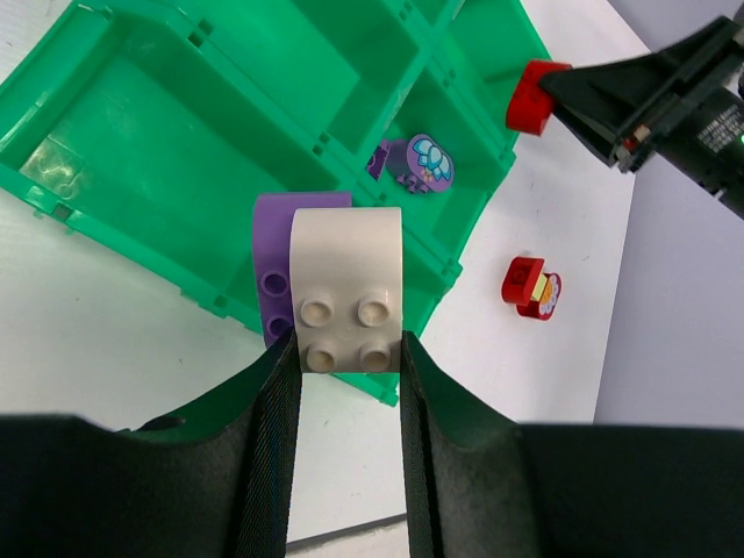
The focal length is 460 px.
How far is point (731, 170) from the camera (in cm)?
30.6
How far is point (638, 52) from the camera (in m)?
0.708
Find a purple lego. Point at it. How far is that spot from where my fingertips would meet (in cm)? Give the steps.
Where the fingertips would meet: at (352, 336), depth ≈ 14.9 cm
Purple lego: at (420, 163), depth ≈ 40.5 cm
Forward = object depth − fingertip depth = 40.5 − 14.9 = 25.6 cm
Right of the fingertips ≈ 5.0 cm
Down from the fingertips ≈ -12.3 cm
Distance = √(forward² + right² + down²) = √(25.6² + 5.0² + (-12.3)²) = 28.8 cm
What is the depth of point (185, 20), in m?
0.232
